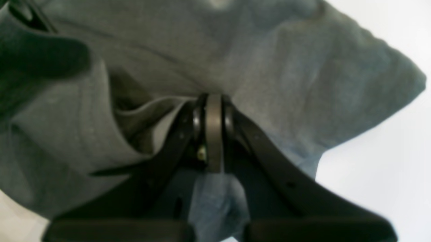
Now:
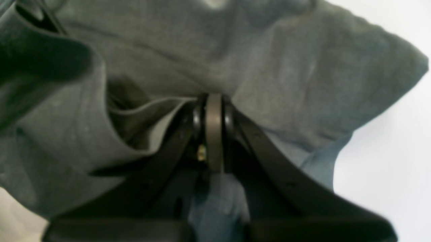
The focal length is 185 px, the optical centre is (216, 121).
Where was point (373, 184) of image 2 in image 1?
[330, 156]
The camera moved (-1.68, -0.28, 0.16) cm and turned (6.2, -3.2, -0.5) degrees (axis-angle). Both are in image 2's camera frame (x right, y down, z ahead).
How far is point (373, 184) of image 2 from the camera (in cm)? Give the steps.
Match in image 1: (330, 156)
Lens distortion: small
Without the rotation = (330, 156) rotated by (-6.2, 3.2, 0.5) degrees = (348, 180)
Parallax in x = 348 - 373 = -25 px
Pixels from centre = 348 - 216 = 132 px
Depth = (focal length * move right - pixels from centre * move ahead) / parallax = (185 * (-1.68) - 132 * 0.16) / (-25) = (-310.8 - 21.12) / (-25) = -331.92 / (-25) = 13.3 cm
